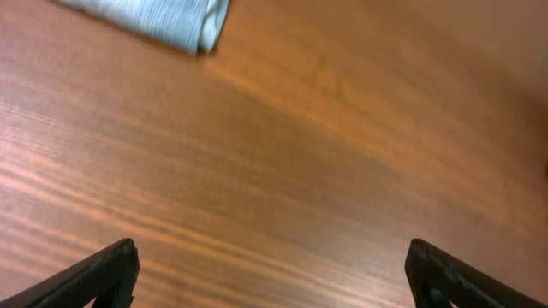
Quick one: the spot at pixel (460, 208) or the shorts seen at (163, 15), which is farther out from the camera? the spot at pixel (460, 208)
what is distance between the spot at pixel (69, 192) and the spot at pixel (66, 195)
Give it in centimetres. 0.3 centimetres
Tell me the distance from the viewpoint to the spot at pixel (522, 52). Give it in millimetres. 563 millimetres
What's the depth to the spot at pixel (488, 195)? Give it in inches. 15.7 inches
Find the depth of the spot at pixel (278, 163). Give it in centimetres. 25.2 centimetres
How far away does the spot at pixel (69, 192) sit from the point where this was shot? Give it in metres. 0.173 metres
